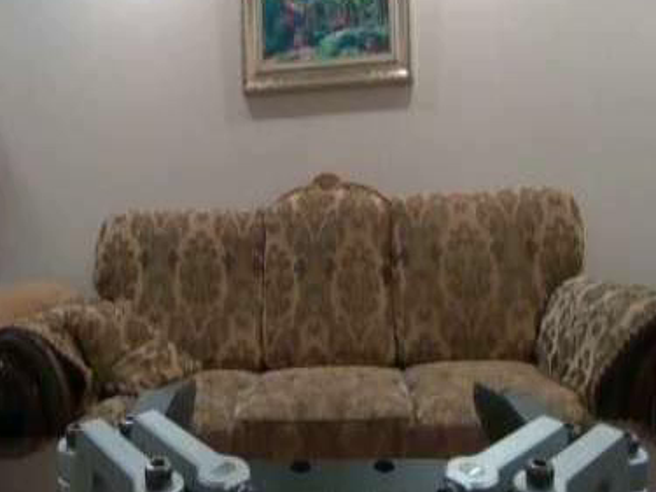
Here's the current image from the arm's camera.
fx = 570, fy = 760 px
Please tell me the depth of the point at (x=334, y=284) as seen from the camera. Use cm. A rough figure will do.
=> 236 centimeters.
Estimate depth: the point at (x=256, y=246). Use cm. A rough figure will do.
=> I'd say 243 centimeters.
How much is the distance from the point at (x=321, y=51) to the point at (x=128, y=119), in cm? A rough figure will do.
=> I'd say 98 centimeters.
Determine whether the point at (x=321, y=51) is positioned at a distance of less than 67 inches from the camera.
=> no
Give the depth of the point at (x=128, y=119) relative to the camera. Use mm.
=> Depth: 2749 millimeters.
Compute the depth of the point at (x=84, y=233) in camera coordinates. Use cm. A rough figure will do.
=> 276 centimeters.
